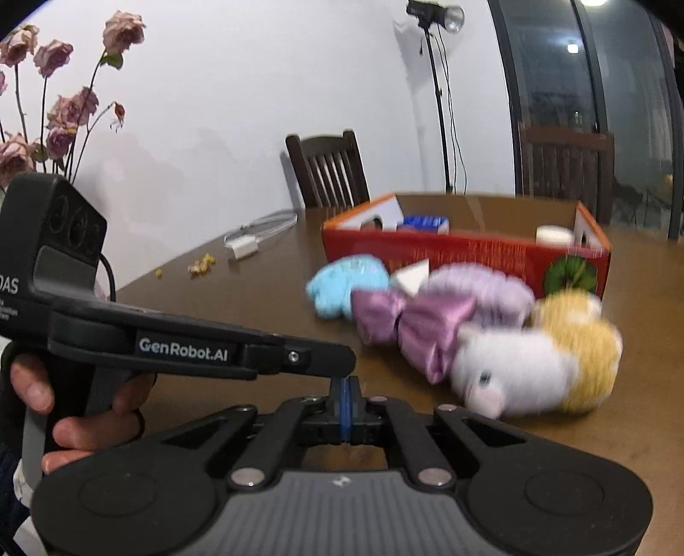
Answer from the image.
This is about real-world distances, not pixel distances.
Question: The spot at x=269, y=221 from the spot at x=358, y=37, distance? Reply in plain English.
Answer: It's about 44.5 inches.

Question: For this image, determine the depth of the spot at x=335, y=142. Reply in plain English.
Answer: Estimated at 42.3 inches.

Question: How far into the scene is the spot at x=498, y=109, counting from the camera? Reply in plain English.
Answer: Maybe 56.0 inches.

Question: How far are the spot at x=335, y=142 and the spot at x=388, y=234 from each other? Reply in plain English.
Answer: It's about 36.3 inches.

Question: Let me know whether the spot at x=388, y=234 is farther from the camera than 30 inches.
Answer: no

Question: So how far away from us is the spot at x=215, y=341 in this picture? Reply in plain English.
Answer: Approximately 4.4 inches.

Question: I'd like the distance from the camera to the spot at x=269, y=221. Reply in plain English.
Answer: I'd say 32.9 inches.

